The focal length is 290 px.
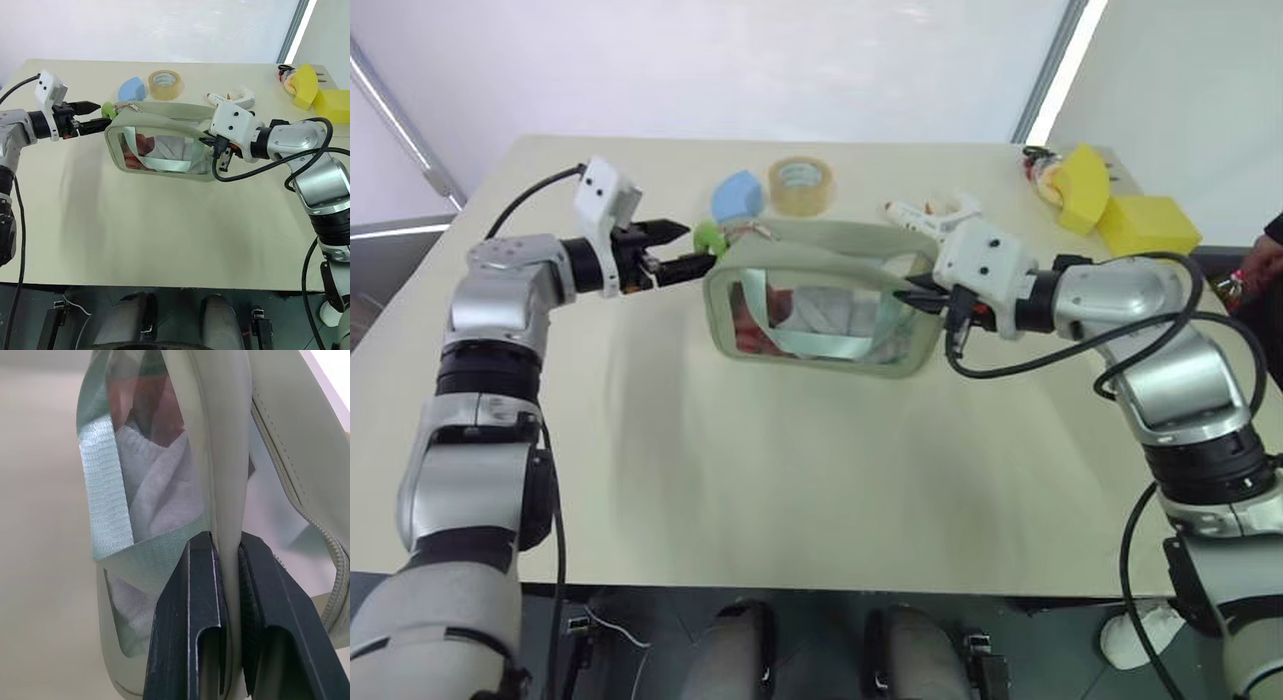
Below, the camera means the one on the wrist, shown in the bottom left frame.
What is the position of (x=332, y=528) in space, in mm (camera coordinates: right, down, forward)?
(57, 1, 100)

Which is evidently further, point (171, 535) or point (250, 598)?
point (171, 535)

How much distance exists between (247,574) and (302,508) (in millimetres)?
50

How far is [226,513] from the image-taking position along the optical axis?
80 millimetres

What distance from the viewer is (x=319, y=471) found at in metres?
0.107

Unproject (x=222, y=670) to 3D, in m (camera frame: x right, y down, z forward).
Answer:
(0.010, 0.031, 0.061)

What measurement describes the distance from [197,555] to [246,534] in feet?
0.056

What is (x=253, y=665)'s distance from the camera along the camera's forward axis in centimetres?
6.2

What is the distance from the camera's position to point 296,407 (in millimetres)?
110

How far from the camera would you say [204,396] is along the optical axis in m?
0.092

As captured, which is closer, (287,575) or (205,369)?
(287,575)

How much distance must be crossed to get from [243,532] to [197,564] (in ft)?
0.064

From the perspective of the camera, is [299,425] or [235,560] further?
[299,425]

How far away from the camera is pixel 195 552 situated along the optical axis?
0.237 ft

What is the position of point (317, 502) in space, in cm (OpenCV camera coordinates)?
(5.3, -0.9, 10.4)

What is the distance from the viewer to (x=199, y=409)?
9.4 cm

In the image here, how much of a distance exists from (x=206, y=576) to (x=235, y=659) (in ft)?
0.071

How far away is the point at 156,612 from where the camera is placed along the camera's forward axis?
6.3 cm

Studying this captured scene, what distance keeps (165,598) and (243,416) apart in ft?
0.208

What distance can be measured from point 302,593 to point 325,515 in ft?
0.171

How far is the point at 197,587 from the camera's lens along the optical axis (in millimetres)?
64
